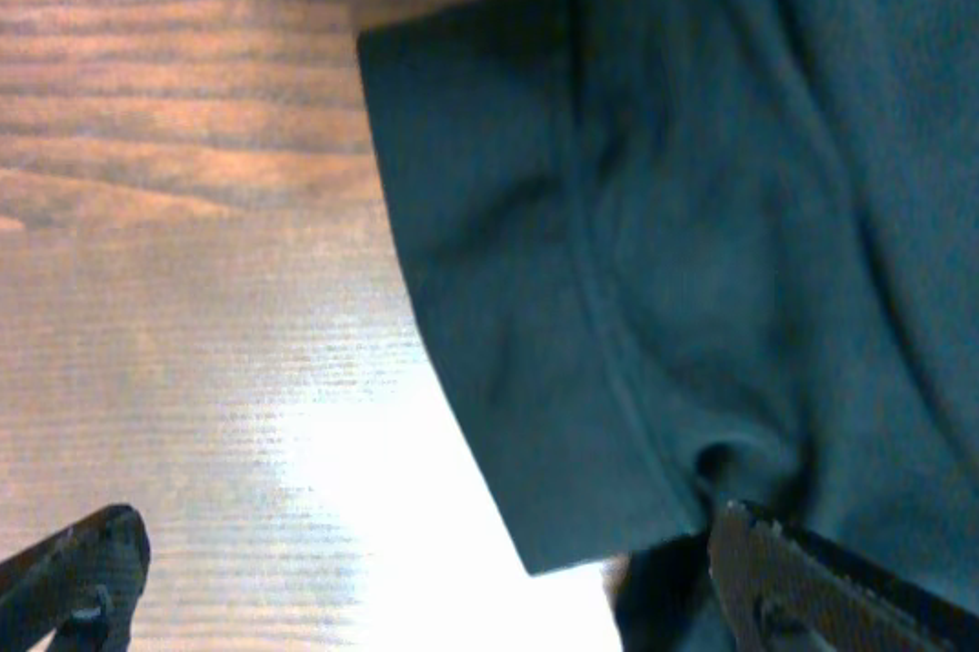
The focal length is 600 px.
how far ahead of the gripper tips is the garment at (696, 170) along its axis -> Approximately 0.133 metres.
Gripper needs to go left or right to reach the garment? -> Right, judging by the image.
